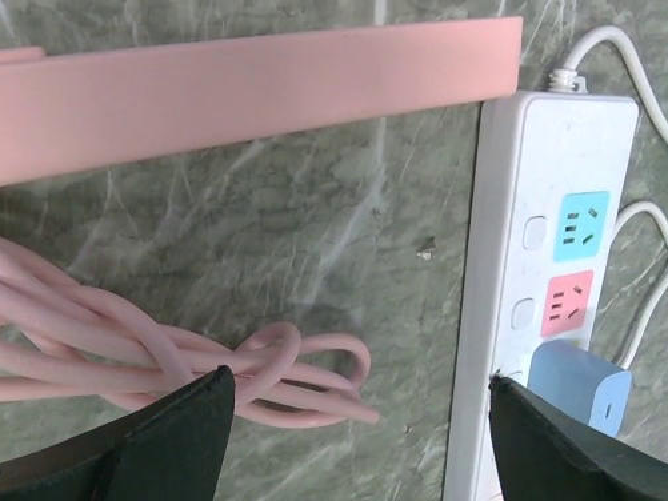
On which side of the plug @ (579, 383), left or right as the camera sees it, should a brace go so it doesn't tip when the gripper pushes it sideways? right
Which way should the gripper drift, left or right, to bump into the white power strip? right
